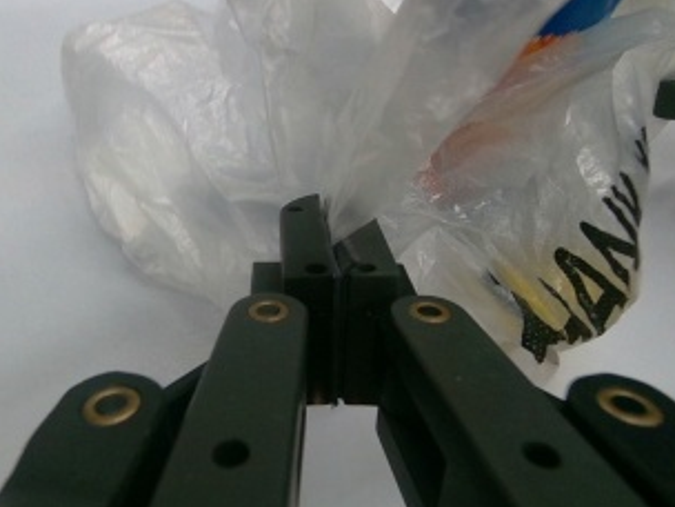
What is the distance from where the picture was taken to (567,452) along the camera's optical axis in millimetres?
54

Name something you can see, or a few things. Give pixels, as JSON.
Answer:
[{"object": "film", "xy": [283, 125]}]

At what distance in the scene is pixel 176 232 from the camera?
19.4 centimetres

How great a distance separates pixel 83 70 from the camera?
213 millimetres

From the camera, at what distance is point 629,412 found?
0.213 ft

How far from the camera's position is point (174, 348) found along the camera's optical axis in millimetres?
175

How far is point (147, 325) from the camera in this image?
17.7cm

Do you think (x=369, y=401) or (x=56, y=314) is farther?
(x=56, y=314)

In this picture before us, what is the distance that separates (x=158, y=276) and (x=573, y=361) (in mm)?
190

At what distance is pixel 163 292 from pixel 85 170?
0.066 meters

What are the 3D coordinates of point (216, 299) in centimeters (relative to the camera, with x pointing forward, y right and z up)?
(19.0, -4.9, -1.8)

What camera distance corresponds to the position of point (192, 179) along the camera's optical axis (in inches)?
8.03

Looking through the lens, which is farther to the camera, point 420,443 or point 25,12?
point 25,12

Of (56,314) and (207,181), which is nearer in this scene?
(56,314)

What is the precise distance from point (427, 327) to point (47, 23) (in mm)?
286

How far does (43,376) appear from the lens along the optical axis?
0.155 meters

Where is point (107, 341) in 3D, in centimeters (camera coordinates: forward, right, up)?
(16.9, -8.4, -3.2)

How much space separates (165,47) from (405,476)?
0.224 metres
